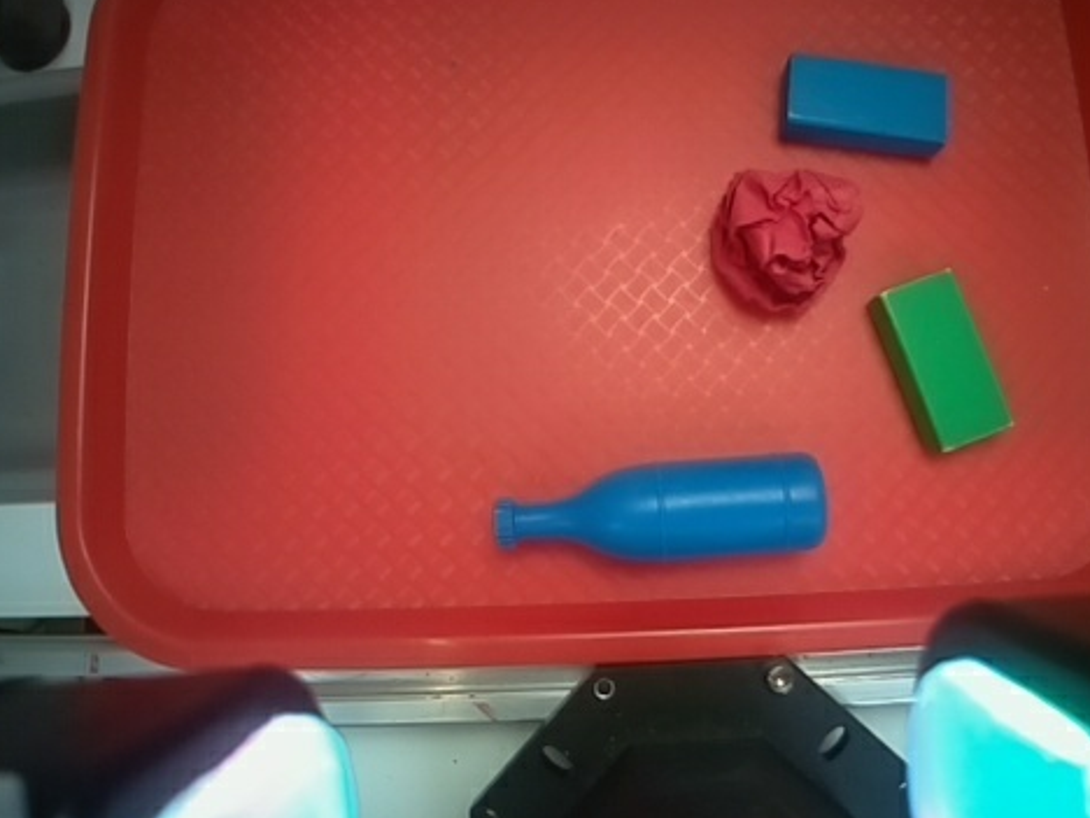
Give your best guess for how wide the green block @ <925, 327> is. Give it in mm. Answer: About 33 millimetres.
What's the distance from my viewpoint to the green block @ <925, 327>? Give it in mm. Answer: The depth is 274 millimetres.
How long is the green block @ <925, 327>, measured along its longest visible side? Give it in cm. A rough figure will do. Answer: Around 6 centimetres, longest side.
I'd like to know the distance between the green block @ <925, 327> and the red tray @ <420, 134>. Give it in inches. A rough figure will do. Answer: 8 inches or so.
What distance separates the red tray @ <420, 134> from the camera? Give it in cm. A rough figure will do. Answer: About 30 centimetres from the camera.
